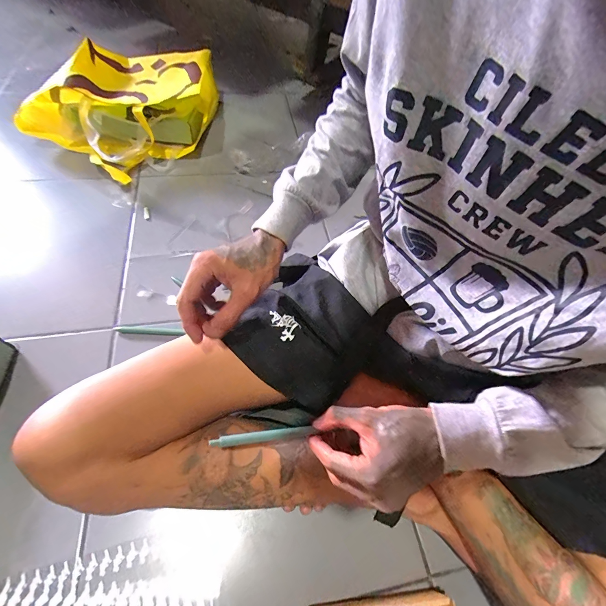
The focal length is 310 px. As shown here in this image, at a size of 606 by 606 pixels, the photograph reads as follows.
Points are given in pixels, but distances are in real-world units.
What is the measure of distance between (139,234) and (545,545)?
29.27 inches

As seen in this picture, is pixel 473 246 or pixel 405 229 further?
pixel 405 229

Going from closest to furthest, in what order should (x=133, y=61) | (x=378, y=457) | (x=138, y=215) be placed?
(x=378, y=457) → (x=138, y=215) → (x=133, y=61)

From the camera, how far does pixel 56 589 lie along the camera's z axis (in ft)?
1.129

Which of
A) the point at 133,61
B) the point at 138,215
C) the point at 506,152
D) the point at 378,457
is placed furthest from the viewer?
the point at 133,61

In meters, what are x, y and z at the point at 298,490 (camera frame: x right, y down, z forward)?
(-0.005, 0.214, 0.356)

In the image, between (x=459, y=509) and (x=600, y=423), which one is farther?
(x=459, y=509)

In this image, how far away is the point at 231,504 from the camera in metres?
0.339

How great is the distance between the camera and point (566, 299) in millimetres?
230

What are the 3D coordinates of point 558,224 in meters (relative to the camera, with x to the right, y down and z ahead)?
(0.165, -0.051, 0.203)

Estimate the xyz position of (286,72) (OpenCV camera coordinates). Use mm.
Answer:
(-51, -727, 997)

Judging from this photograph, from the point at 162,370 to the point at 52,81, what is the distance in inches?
31.79

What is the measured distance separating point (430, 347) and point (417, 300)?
66mm

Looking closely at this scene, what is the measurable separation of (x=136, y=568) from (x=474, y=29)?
1.891ft

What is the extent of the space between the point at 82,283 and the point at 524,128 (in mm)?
873

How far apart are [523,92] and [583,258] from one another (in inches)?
4.84

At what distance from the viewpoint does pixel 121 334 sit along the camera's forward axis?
20.13 inches

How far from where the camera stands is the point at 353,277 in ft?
1.374

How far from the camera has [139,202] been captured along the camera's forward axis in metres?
0.688

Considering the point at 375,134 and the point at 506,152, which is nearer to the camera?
the point at 506,152

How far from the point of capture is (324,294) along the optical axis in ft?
1.391

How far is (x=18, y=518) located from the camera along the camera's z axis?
375 mm

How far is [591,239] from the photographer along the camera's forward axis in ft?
0.655
